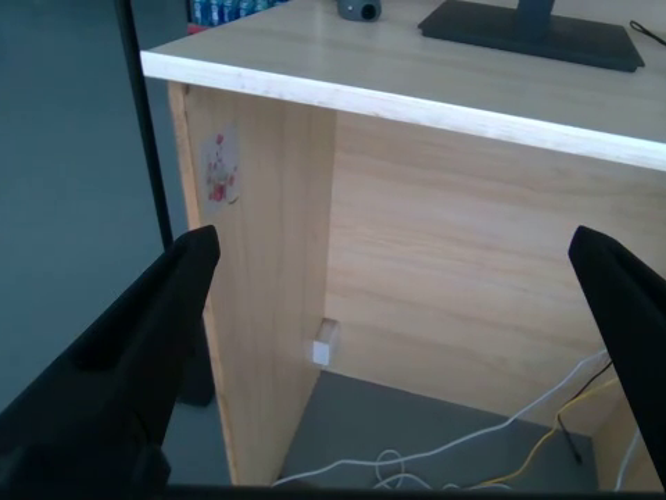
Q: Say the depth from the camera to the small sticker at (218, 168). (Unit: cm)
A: Roughly 47.0 centimetres.
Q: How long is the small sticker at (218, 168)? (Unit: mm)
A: I'd put the small sticker at (218, 168) at 84 millimetres.
